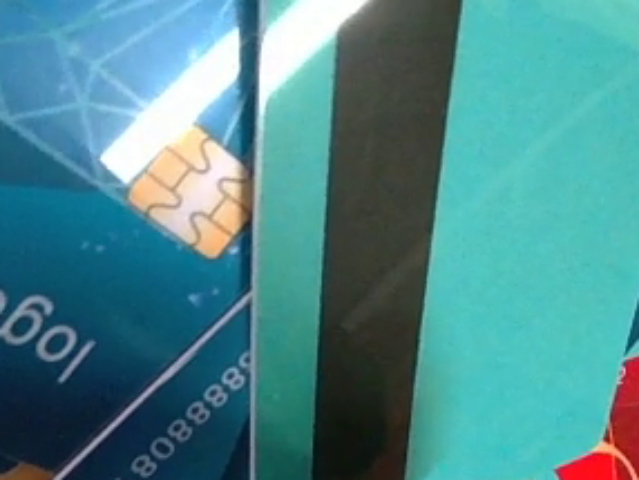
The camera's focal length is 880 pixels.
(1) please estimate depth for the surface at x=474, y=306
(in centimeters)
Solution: 9.7 centimeters, roughly.
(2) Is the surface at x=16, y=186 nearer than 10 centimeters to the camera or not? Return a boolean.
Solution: true
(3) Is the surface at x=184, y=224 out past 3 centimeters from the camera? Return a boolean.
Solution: true
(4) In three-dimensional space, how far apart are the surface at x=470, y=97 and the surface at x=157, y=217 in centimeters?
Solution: Best guess: 3.2 centimeters.
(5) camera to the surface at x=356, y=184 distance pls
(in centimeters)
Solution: 8.2 centimeters, roughly.
